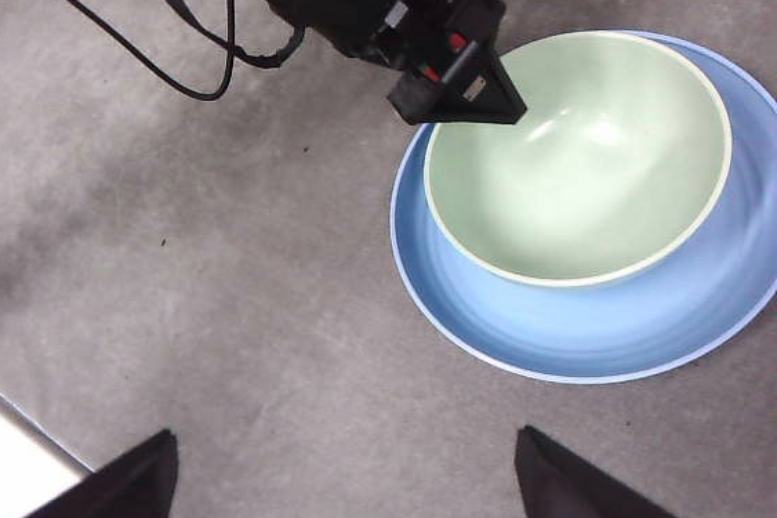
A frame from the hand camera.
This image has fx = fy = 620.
1. To move the plate at (x=667, y=332) toward the middle of the image, do I slide it left or right?
left
2. Turning the picture 90 degrees clockwise into portrait, which half would hold the bowl at (x=580, y=155), the top or bottom?
bottom
